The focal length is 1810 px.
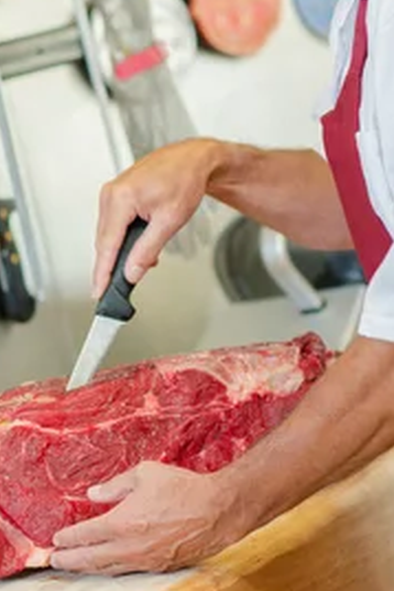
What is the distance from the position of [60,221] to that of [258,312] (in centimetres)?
36

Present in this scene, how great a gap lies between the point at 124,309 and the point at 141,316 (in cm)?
66

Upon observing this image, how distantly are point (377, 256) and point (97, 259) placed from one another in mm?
356

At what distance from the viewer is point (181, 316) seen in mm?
2759

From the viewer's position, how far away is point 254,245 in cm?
280

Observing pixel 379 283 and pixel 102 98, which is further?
pixel 102 98

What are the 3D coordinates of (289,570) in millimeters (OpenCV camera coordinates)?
(94, 277, 1866)

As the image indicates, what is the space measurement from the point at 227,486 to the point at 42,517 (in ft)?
0.77

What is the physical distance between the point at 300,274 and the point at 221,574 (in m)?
1.03

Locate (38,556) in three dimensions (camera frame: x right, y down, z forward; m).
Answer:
(-0.17, 0.27, 1.92)

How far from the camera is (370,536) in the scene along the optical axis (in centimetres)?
201

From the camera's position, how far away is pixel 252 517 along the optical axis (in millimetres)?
1800

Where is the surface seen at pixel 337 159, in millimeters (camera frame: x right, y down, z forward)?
(153, -147, 1970)

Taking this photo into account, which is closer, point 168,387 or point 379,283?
point 379,283

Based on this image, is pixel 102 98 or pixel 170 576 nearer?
pixel 170 576

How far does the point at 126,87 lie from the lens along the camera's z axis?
264 centimetres

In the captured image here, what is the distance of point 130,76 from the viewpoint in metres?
2.64

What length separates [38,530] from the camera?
191cm

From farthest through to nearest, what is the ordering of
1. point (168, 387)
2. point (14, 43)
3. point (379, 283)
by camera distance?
1. point (14, 43)
2. point (168, 387)
3. point (379, 283)

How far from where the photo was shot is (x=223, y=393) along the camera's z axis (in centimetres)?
207

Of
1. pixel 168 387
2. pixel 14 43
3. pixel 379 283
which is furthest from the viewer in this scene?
pixel 14 43

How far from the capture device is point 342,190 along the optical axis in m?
2.00

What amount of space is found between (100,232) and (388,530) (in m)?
0.48
